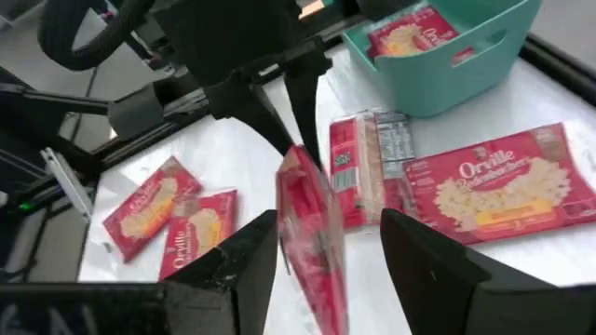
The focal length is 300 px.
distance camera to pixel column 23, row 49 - 4.084 m
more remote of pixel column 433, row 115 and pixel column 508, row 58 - pixel column 433, row 115
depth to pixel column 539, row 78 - 0.352 m
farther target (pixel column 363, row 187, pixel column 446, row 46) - pixel column 363, row 187
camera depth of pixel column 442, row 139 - 0.360 m
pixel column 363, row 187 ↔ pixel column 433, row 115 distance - 0.133 m
